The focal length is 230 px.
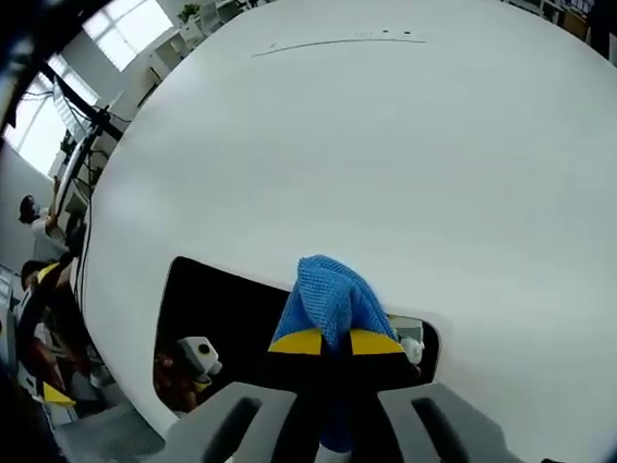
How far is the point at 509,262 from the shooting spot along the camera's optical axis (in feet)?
0.349

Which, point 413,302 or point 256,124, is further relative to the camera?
point 256,124

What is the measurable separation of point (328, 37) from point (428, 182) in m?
0.292

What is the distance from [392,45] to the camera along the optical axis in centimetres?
21.3

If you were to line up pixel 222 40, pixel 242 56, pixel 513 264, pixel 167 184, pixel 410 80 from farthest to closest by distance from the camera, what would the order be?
pixel 222 40, pixel 242 56, pixel 167 184, pixel 410 80, pixel 513 264

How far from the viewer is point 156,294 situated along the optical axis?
186 millimetres

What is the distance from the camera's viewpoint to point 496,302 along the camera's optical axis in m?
0.102

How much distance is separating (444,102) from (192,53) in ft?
2.574

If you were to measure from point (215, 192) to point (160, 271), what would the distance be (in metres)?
0.098

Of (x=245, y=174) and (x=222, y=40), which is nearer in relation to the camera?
(x=245, y=174)

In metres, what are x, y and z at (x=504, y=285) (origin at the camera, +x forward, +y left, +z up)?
(0.104, -0.123, -0.036)

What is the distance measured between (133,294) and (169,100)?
38.4 centimetres

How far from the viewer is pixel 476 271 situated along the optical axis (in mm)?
114

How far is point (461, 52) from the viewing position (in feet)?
0.587

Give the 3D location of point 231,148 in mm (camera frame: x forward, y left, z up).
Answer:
(215, 79, 84)

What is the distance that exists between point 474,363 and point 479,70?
0.978 ft

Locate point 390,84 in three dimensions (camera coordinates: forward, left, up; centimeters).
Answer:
(18.6, -8.1, 14.8)

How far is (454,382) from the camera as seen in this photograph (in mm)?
94

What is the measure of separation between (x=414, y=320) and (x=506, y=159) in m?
0.148

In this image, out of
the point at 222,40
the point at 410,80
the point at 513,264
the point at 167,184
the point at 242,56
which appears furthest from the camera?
the point at 222,40

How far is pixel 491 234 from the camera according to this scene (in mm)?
117

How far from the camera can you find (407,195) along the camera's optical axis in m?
0.145

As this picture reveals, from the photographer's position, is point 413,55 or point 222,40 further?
point 222,40
